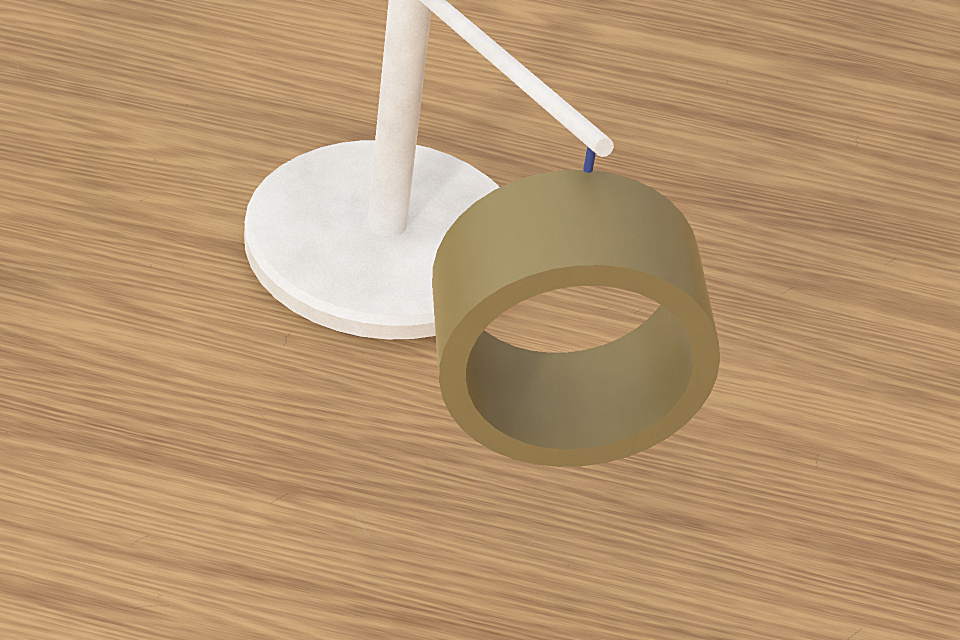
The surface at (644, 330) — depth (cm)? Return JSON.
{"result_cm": 73.0}

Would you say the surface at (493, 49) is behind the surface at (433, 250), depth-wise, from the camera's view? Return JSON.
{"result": false}

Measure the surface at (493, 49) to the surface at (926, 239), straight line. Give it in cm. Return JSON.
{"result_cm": 30.5}

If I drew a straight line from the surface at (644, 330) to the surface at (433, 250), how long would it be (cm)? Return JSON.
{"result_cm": 18.5}

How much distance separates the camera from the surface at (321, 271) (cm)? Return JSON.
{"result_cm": 87.5}

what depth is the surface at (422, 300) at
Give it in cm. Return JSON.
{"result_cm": 86.9}

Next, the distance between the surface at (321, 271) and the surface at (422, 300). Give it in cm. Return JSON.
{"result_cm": 4.6}

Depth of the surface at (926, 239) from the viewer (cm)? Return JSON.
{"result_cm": 96.0}

